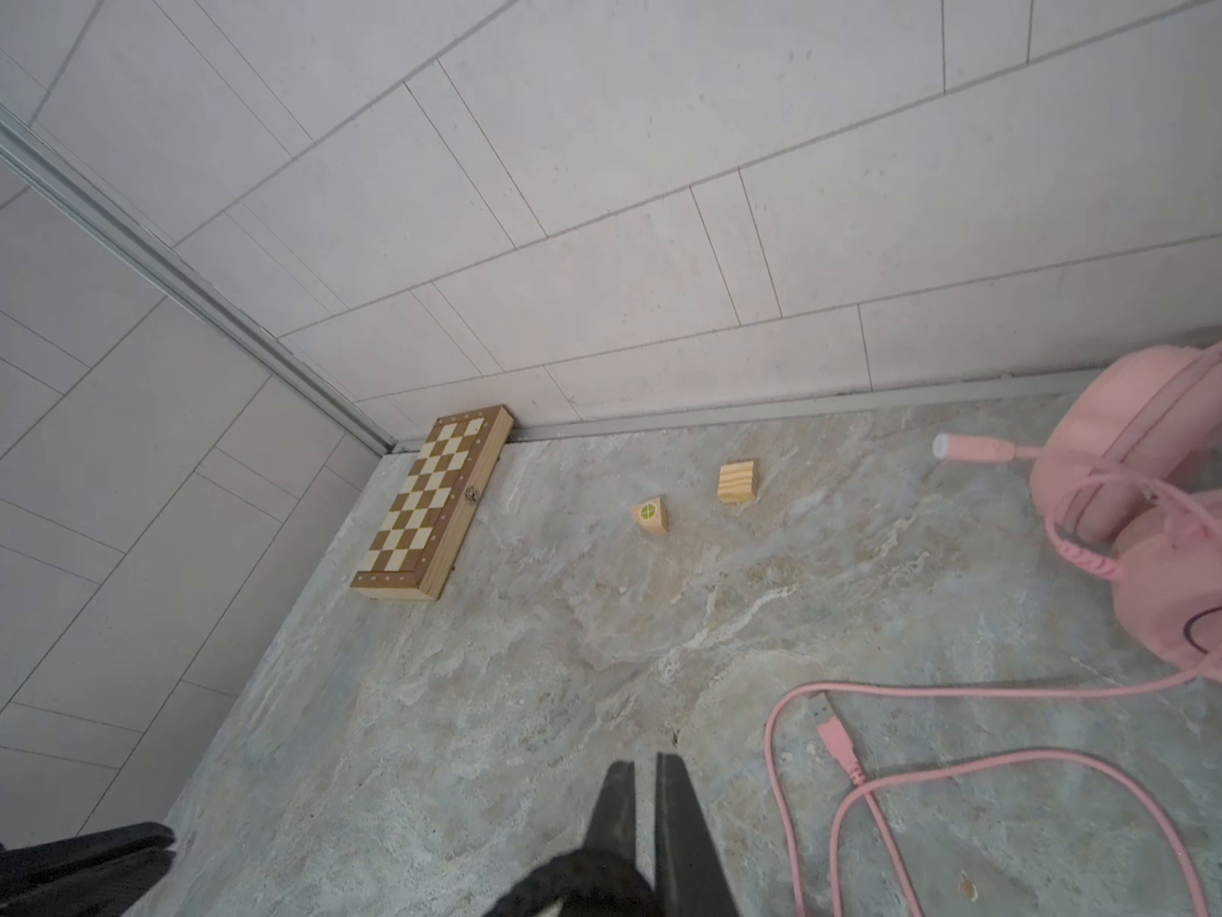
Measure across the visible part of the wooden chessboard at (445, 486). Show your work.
Physical size ~ 24.2 cm
Endpoints: (390, 597), (485, 409)
Size in the image = sqrt((485 - 390)**2 + (597 - 409)**2) = 211 px
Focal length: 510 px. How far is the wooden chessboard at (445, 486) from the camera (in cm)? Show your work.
Depth = focal length * physical size / size in the image = 510 * 24.2 / 211 = 58.5 cm
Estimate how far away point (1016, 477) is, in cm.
35.0
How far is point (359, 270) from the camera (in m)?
0.549
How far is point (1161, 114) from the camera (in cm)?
26.7
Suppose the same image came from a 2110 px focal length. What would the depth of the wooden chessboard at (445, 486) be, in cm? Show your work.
Depth = focal length * physical size / size in the image = 2110 * 24.2 / 211 = 242.0 cm
